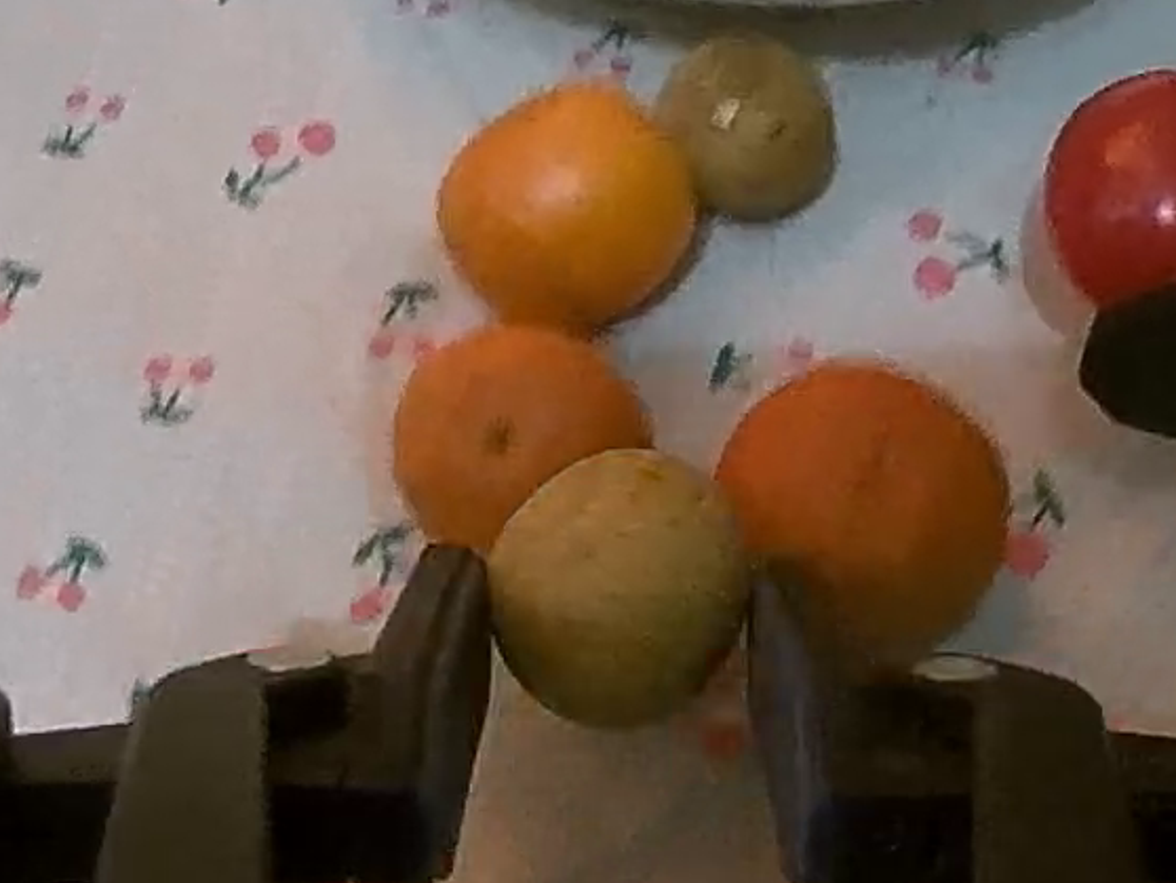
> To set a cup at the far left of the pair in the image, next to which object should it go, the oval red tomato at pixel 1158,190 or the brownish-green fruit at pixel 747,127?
the brownish-green fruit
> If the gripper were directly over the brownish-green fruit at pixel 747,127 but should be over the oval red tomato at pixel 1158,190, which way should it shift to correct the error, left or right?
right
